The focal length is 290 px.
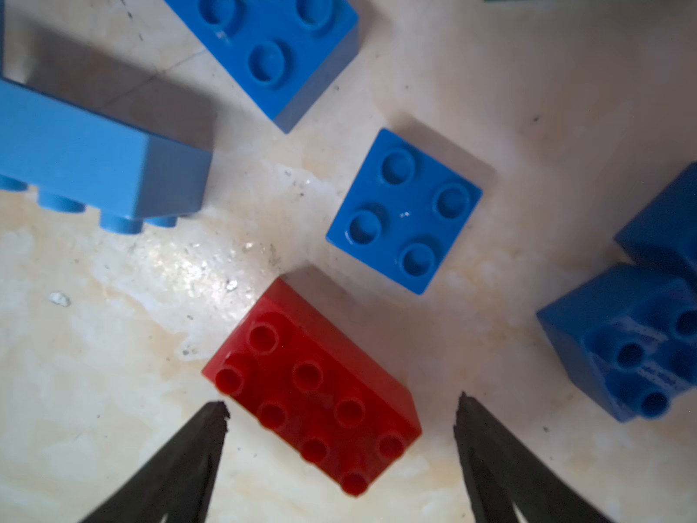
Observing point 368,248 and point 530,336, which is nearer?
point 368,248

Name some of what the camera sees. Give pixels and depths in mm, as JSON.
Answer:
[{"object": "red brick", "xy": [311, 403], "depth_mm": 86}]

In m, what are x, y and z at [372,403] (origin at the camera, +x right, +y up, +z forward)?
(0.007, -0.039, 0.087)

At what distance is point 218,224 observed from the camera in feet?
0.32

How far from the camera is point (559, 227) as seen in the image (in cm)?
10.1

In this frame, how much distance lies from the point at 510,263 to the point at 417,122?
0.06m

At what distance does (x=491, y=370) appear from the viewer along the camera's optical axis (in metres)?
0.11

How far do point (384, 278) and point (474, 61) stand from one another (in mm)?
69

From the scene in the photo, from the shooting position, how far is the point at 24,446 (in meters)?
0.11

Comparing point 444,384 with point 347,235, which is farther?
point 444,384

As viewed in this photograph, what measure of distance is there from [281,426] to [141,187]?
0.226 feet

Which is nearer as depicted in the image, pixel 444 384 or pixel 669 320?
pixel 669 320

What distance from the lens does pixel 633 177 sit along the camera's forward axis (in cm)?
9.9

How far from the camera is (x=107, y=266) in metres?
0.10

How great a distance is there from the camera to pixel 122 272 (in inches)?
3.97

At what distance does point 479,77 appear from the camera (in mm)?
93

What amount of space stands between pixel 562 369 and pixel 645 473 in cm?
5.4

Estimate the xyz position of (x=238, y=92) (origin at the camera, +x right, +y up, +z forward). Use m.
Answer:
(-0.035, 0.050, 0.092)
